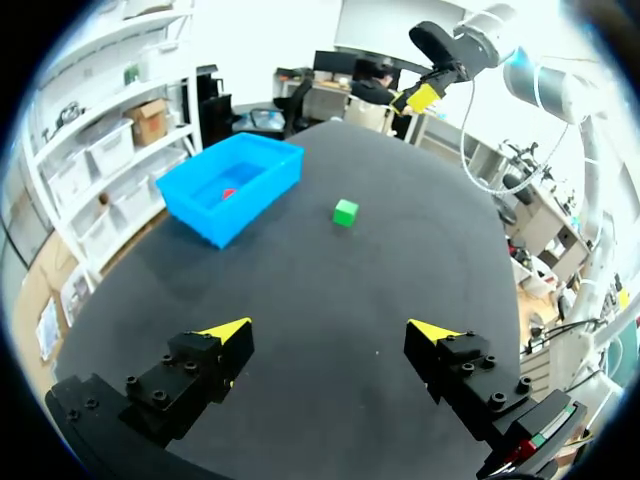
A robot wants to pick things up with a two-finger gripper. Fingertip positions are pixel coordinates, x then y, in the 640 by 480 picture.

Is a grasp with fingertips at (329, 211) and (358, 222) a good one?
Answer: Yes

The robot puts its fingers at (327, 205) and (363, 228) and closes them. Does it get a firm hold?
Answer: Yes

